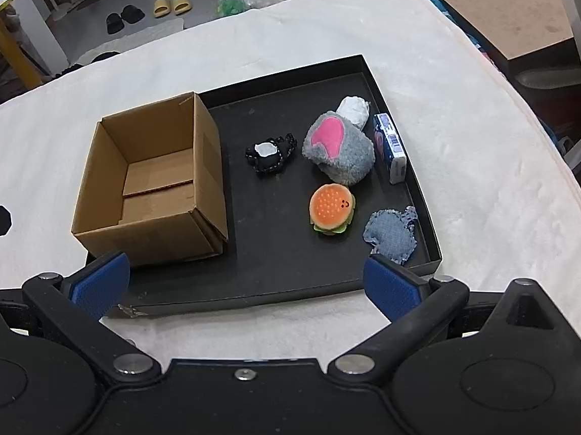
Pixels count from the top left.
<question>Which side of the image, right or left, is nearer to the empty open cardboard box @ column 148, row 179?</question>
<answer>left</answer>
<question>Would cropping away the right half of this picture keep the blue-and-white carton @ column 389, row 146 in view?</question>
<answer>no</answer>
